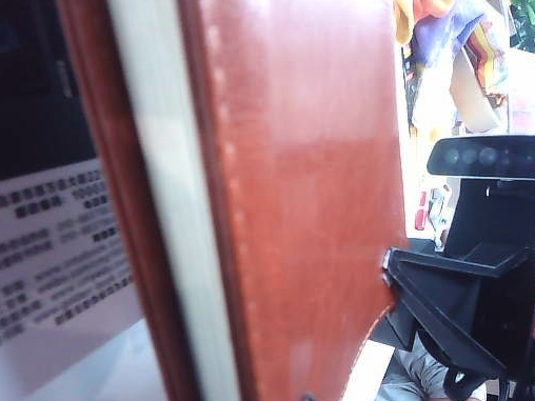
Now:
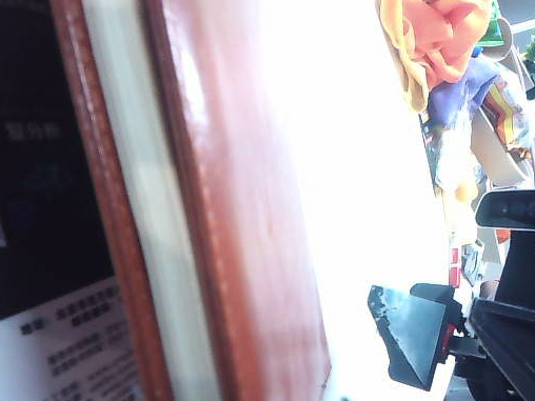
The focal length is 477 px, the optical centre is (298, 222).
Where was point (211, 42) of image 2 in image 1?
out of view
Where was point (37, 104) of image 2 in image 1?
out of view
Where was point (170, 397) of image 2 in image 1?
moved
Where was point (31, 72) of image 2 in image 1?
out of view
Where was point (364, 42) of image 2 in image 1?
out of view
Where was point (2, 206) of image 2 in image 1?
out of view
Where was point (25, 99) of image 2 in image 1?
out of view
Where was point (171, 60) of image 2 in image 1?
out of view
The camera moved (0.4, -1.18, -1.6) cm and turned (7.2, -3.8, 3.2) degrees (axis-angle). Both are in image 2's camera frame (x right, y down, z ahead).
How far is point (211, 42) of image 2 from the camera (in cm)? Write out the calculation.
In image 1: out of view, so can't triangulate
Estimated depth ≈ 10.7 cm
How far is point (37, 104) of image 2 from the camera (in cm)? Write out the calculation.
In image 1: out of view, so can't triangulate
Estimated depth ≈ 13.1 cm
